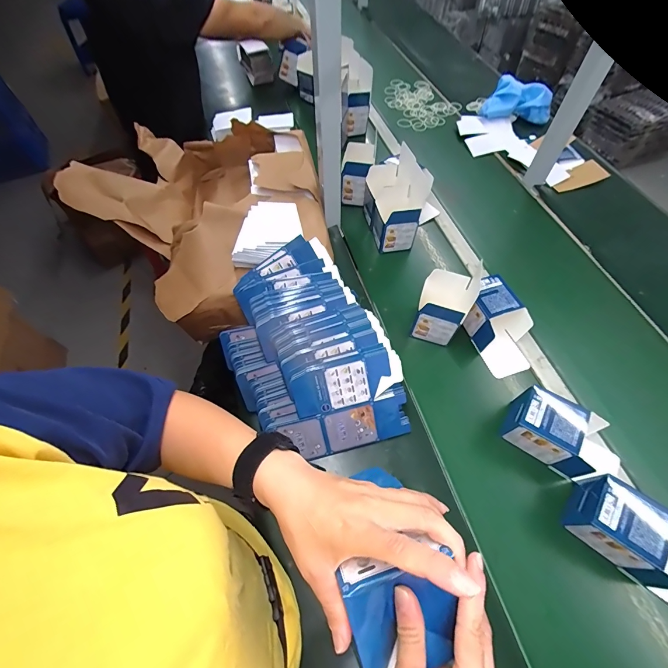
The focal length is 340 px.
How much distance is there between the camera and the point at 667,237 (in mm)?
790

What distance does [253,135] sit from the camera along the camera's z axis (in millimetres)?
819

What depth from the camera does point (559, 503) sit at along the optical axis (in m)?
0.565

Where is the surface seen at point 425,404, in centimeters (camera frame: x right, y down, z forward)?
(18.8, 14.6, 69.3)

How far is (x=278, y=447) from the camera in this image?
0.960 ft

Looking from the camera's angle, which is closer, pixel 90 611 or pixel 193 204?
pixel 90 611

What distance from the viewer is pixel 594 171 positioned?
897 mm

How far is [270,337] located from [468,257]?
0.514 m

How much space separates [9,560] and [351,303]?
492 mm

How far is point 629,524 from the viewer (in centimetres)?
45.5

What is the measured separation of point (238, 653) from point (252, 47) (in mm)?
1416

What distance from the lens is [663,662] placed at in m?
0.448

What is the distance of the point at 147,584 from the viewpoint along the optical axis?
184 mm

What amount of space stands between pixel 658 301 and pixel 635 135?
1.548 m

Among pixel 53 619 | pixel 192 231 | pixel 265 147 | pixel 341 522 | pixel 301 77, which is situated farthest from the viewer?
pixel 301 77

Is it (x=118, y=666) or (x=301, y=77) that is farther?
(x=301, y=77)

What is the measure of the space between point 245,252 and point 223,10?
0.723m

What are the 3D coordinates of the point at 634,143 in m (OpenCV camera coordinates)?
(1.506, -0.953, 1.688)

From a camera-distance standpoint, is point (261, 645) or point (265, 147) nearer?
point (261, 645)

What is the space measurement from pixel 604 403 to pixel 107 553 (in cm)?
75.6

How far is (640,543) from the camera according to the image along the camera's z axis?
44.1cm

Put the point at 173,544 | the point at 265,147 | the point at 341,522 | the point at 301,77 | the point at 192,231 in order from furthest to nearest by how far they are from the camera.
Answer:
the point at 301,77
the point at 265,147
the point at 192,231
the point at 341,522
the point at 173,544

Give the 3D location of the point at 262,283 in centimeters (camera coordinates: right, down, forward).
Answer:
(-12.7, -8.9, 59.6)
